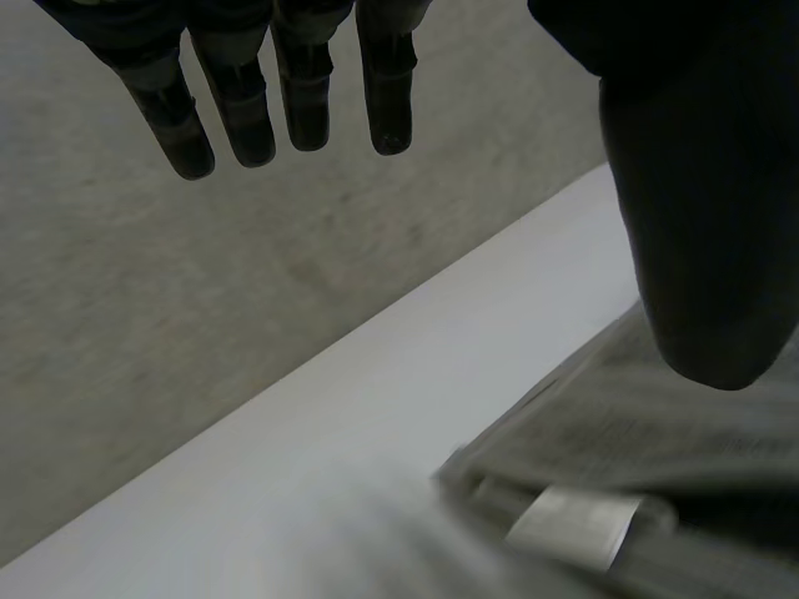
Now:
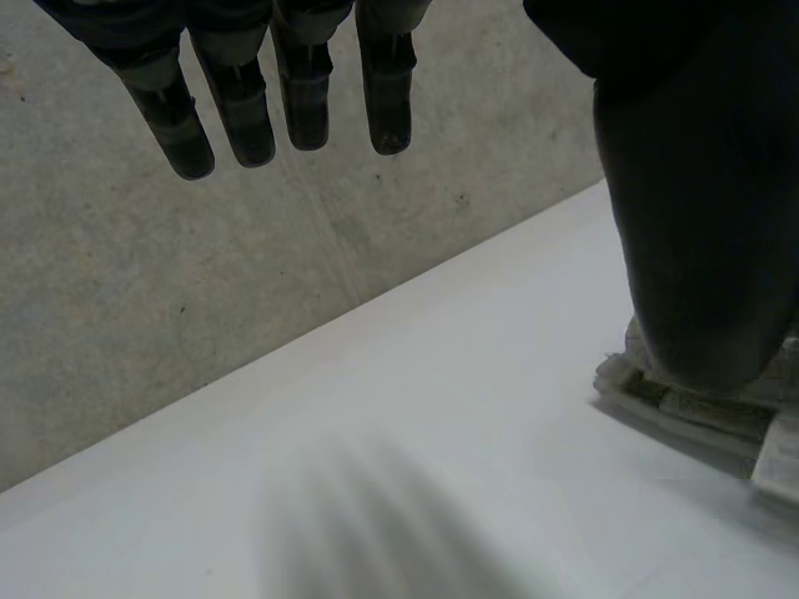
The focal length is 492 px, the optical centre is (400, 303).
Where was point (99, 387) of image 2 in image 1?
[53, 471]
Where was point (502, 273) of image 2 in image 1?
[463, 303]
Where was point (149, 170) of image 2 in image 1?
[90, 236]
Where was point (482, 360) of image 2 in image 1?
[454, 396]
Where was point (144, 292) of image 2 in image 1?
[95, 363]
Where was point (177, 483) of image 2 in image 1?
[149, 570]
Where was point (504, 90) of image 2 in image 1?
[444, 123]
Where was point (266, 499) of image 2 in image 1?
[248, 576]
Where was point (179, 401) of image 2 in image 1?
[143, 473]
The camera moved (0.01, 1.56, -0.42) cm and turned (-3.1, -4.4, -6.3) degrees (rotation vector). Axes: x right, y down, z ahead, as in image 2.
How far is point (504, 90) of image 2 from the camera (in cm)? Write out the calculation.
Match in image 1: (444, 123)
Lens distortion: small
Corrected for the turn = (444, 123) rotated by (3.1, 4.4, 6.3) degrees = (505, 98)
Parallax in y = 98 - 90 = 8 px, too small to triangulate
Depth by eye ≈ 74.9 cm
